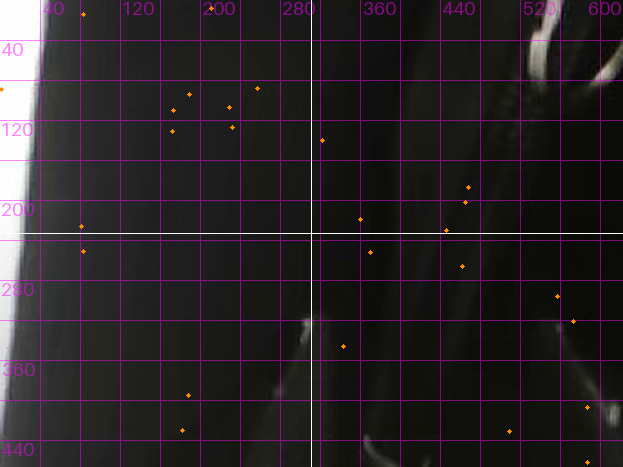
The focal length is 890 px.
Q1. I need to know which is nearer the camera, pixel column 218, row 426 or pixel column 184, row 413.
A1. Pixel column 218, row 426.

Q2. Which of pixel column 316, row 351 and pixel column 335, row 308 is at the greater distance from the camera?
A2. Pixel column 335, row 308.

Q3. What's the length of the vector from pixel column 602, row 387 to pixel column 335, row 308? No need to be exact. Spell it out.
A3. Two inches.

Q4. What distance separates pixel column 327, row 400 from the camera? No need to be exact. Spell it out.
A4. Four inches.

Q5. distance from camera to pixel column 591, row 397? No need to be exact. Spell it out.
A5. Four inches.

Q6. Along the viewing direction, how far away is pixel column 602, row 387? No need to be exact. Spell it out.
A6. Four inches.

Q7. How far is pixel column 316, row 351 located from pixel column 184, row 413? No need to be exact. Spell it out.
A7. Two inches.

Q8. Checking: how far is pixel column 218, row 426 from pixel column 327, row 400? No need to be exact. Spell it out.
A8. One inch.

